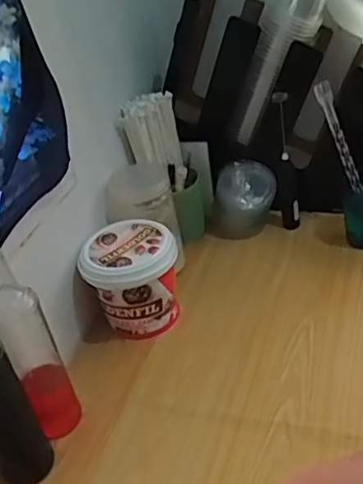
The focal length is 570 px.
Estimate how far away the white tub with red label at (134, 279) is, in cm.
81.6
